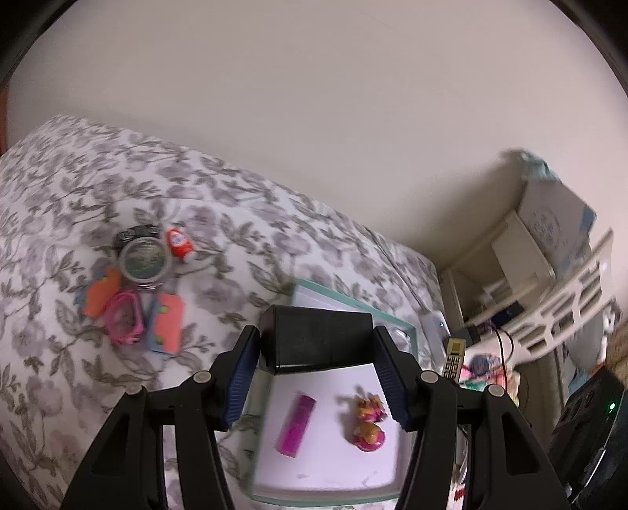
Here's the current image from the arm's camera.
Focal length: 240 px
The spot at pixel (x=137, y=330) has a depth from the camera of 0.208 metres.
From the lens, the spot at pixel (x=346, y=160) is about 0.462 metres away.
The range from the camera to the spot at pixel (x=140, y=344) is 0.214 metres.
The distance between the lens and the spot at pixel (x=230, y=84) is 0.349 metres.
